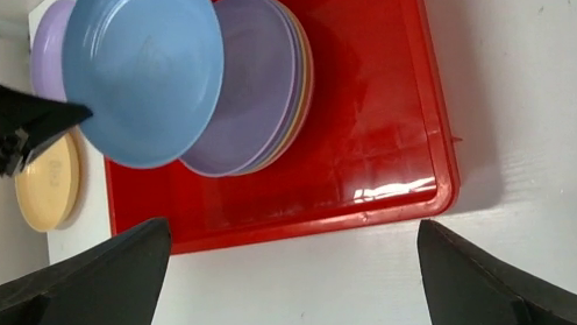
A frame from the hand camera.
Input: Measure the sideways offset of the red plastic bin @ (x=370, y=161) from the jaws. Use inches.
Output: right 2.5
Input: how far forward along the gripper's axis is the red plastic bin @ (x=370, y=161) relative to the finger tips
Use inches. Leave out the unit.
Output: 8.4
Input: From the tips of the fingers, how far forward along the approach axis is the lilac plate @ (x=261, y=62)? Use inches. Leave out the unit.
Output: 11.7
Input: Along the viewing direction, how far away is the light blue plate @ (x=142, y=56)? Use inches. Leave out the unit.
Output: 17.8
Input: Work out how far left or right the light blue plate @ (x=142, y=56) is from the claw. Use inches.
Output: left 6.4
Input: Is the lilac plate @ (x=261, y=62) to the gripper's left or to its right?
Output: left
